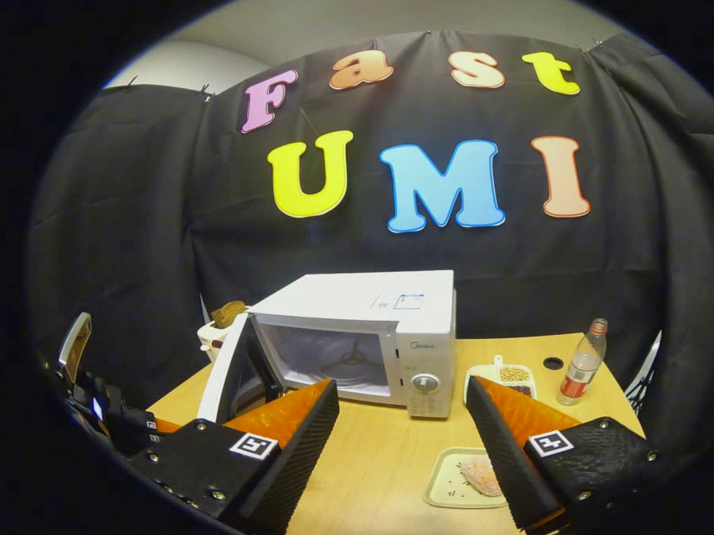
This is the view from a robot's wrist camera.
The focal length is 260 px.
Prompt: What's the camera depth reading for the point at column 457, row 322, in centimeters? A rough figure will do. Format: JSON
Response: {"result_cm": 67}

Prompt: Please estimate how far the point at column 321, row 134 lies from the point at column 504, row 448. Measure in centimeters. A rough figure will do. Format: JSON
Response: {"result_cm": 83}

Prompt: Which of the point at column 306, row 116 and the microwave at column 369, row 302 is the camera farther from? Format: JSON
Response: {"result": "point at column 306, row 116"}

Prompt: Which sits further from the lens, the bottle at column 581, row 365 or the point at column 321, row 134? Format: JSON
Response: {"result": "point at column 321, row 134"}

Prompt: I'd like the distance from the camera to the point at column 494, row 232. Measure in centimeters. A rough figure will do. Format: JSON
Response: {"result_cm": 57}

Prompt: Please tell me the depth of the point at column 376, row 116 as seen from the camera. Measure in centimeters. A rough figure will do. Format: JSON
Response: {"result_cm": 59}

